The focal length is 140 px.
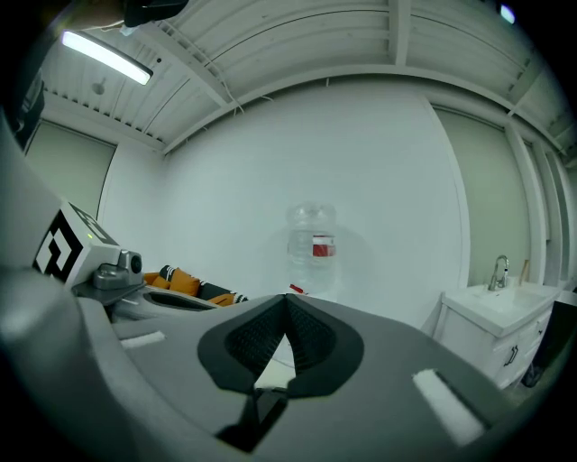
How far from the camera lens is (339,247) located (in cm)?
83.2

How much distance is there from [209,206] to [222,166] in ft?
1.52

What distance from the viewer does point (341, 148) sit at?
897 mm

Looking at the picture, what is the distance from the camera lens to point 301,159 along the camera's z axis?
1007mm

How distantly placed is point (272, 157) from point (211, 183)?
2.572ft

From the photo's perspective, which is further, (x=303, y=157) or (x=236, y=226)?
(x=236, y=226)

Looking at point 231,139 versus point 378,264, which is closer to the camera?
point 378,264

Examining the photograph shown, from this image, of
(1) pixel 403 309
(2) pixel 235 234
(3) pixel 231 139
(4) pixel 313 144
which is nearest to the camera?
(1) pixel 403 309

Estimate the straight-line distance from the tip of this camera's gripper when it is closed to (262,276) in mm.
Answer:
975

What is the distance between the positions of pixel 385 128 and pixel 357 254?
99.3 centimetres

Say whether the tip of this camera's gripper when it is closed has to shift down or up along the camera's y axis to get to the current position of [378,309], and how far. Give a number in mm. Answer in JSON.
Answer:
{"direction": "down", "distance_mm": 451}

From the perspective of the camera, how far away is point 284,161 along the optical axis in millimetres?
1063

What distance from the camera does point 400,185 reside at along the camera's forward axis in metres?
0.72

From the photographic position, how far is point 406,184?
2.325 ft

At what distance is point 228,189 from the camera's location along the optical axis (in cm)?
126.0

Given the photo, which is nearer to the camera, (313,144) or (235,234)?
(313,144)

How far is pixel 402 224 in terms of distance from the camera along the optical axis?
0.70 metres

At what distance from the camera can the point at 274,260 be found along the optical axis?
0.99 m

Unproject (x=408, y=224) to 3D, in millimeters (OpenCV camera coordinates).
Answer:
(760, -30, 685)

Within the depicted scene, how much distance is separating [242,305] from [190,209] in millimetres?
1837

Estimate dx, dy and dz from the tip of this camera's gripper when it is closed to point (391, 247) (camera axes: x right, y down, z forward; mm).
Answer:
(648, 61, 606)

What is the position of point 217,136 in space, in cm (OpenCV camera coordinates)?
(-92.3, -122.7, 149.0)

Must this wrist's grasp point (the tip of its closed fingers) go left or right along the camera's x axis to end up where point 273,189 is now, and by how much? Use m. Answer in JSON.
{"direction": "left", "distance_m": 0.103}

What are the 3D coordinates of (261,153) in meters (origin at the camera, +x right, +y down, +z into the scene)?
(-0.246, -0.703, 1.168)

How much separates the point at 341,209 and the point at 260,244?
2.129ft

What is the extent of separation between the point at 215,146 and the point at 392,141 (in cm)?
187.4

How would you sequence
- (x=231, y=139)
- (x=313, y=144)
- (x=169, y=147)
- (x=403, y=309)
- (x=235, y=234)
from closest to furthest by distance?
(x=403, y=309) < (x=313, y=144) < (x=235, y=234) < (x=231, y=139) < (x=169, y=147)
